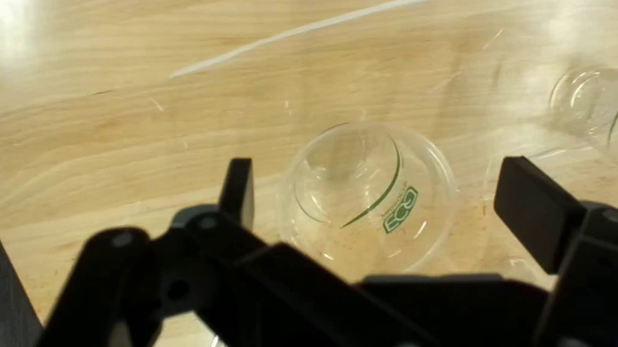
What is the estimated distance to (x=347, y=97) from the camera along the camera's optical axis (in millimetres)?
298

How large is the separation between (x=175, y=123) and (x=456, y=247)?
0.728 feet

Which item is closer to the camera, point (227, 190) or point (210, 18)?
point (227, 190)

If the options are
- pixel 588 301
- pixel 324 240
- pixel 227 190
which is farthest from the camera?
pixel 324 240

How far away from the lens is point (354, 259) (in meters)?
0.33

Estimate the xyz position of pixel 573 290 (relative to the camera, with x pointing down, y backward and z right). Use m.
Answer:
(0.021, -0.082, 0.048)

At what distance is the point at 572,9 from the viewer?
28.5cm

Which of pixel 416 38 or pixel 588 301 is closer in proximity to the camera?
pixel 588 301

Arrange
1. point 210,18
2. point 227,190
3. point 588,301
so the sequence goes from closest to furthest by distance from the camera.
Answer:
point 588,301 → point 227,190 → point 210,18

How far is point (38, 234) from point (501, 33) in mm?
349

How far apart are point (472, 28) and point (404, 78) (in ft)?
0.17

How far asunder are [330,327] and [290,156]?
23.8cm

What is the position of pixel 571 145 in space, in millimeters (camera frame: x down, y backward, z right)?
(-20, -313, 184)

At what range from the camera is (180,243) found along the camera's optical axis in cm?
11.1

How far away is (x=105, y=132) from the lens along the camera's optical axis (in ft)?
0.98

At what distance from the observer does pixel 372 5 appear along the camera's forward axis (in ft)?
0.92

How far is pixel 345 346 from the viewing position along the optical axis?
7.1cm

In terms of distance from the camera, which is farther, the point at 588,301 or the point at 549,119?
the point at 549,119

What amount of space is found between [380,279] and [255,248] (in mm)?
28

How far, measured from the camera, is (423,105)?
30.1cm

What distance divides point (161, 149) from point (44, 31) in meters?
0.10

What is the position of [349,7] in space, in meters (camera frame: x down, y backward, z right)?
(-0.106, -0.281, 0.026)

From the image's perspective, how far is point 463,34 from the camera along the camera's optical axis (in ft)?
0.94
